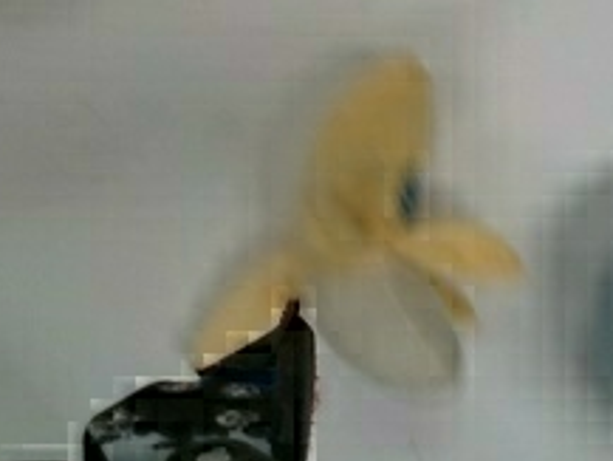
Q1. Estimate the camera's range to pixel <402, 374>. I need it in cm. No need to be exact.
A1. 32 centimeters

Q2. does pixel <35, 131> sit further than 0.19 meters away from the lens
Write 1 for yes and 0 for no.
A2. 1

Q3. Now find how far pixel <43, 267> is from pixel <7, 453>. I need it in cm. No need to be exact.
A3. 7 centimeters

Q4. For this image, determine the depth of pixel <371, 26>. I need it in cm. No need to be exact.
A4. 32 centimeters

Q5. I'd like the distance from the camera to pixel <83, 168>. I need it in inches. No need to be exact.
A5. 13 inches

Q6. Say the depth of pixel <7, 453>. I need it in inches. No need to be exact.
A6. 13 inches

